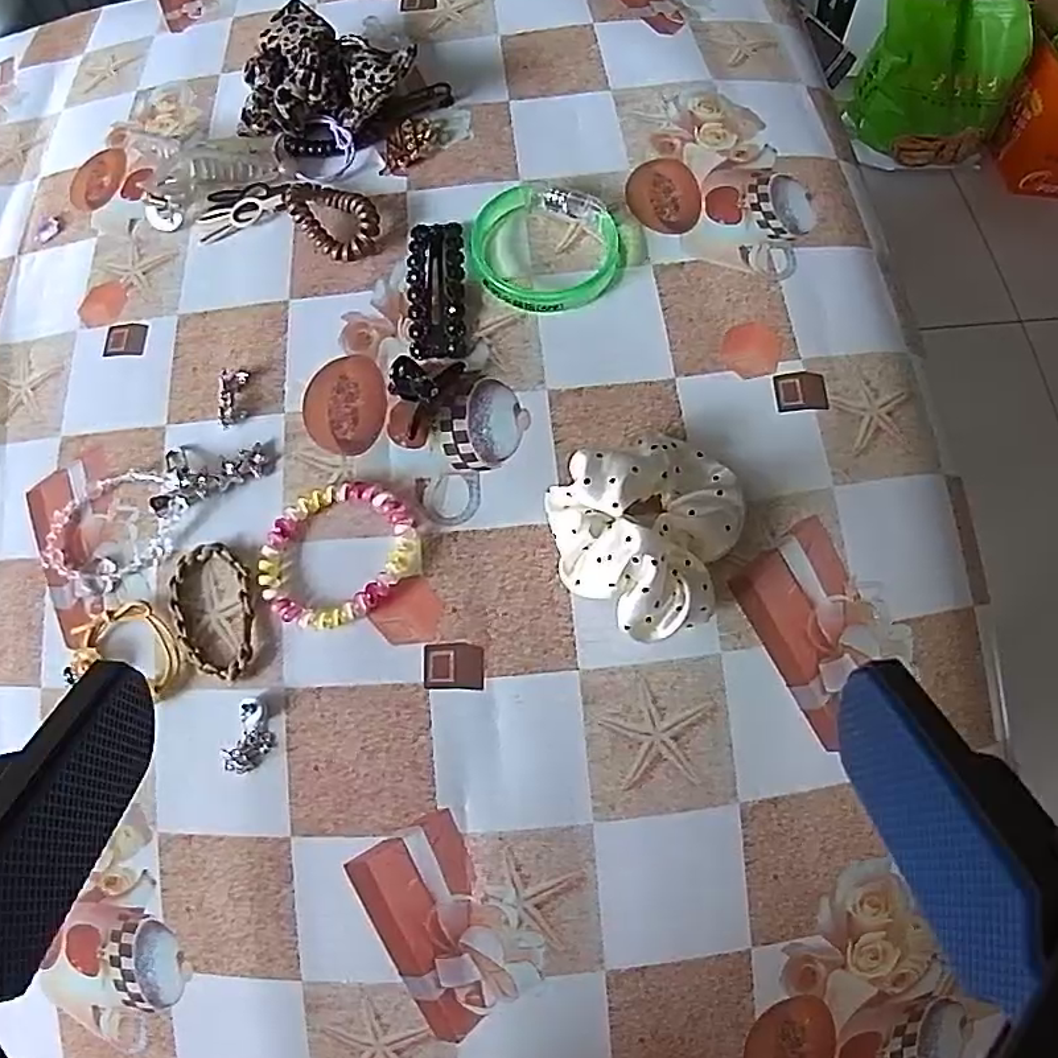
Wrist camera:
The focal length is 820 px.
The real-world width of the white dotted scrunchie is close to 3.1 in.
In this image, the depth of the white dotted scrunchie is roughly 11.9 in.
